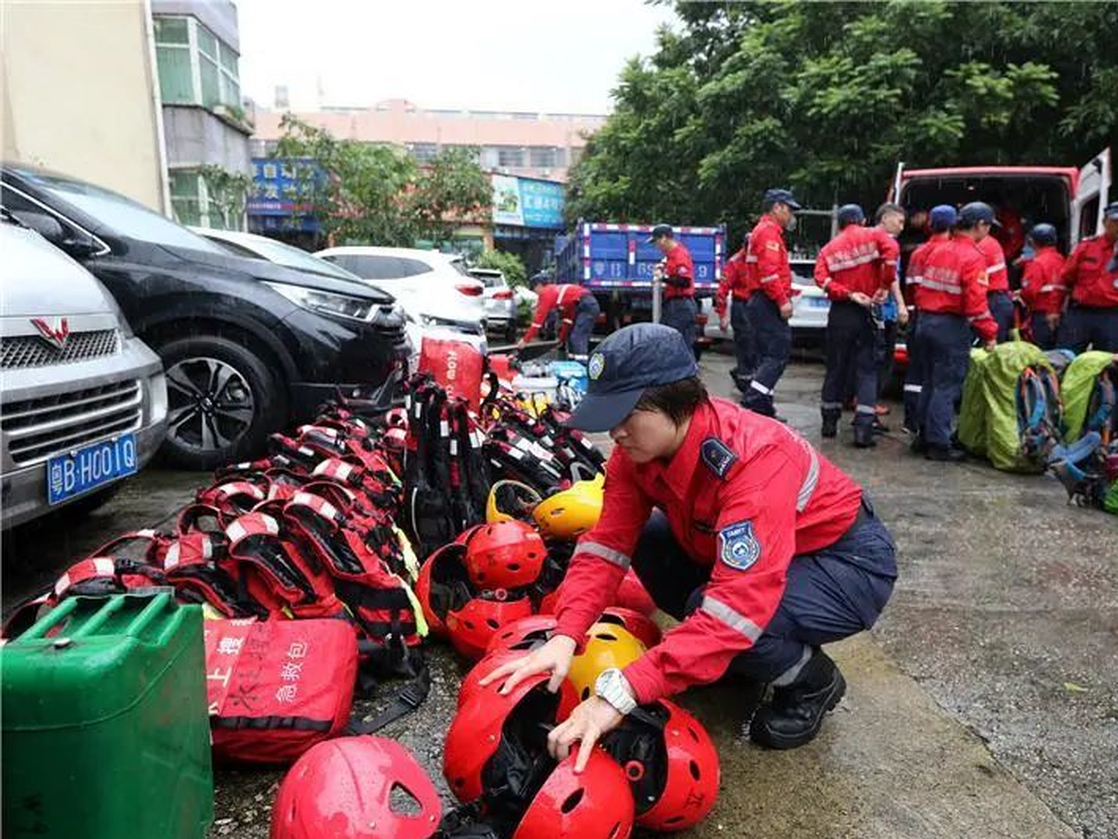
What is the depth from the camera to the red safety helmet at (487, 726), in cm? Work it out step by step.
Opposite edges: (521, 653), (446, 783)
Actual size across the view ≈ 34.2 cm
Size in the image = √((521 - 446)² + (783 - 653)²) = 150 px
Focal length ≈ 830 px
Distance = focal length · actual size / size in the image = 830 · 34.2 / 150 = 189.2 cm
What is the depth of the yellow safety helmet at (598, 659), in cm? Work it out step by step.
Opposite edges: (568, 679), (630, 632)
Actual size across the view ≈ 20.4 cm
Size in the image = √((630 - 568)² + (679 - 632)²) = 78 px
Distance = focal length · actual size / size in the image = 830 · 20.4 / 78 = 217.1 cm
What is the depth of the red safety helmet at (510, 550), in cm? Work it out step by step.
Opposite edges: (464, 555), (547, 554)
Actual size across the view ≈ 28.5 cm
Size in the image = √((547 - 464)² + (555 - 554)²) = 83 px
Distance = focal length · actual size / size in the image = 830 · 28.5 / 83 = 285.0 cm
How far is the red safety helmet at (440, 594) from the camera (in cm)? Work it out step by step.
Opposite edges: (431, 552), (445, 635)
Actual size across the view ≈ 29.6 cm
Size in the image = √((445 - 431)² + (635 - 552)²) = 84 px
Distance = focal length · actual size / size in the image = 830 · 29.6 / 84 = 292.5 cm
